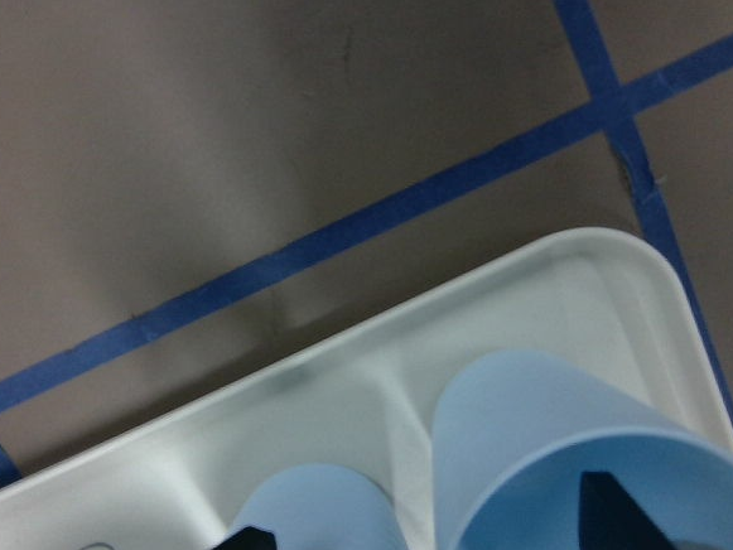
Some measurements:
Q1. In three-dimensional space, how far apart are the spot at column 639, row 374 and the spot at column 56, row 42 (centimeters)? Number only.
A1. 22.0

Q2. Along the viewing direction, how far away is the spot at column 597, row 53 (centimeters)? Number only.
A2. 18.6

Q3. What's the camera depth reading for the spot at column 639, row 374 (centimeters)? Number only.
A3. 20.4

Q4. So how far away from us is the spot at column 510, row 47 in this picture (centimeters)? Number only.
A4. 18.5

